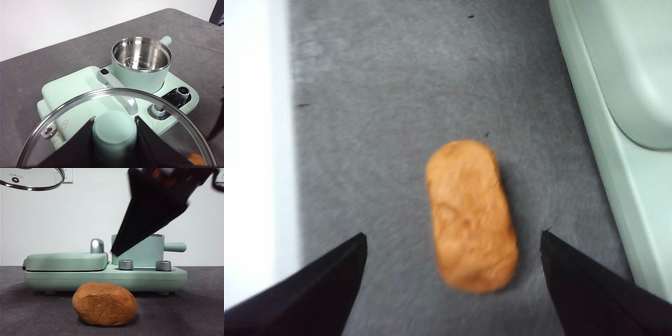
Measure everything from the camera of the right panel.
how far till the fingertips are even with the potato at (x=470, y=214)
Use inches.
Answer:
2.3 inches
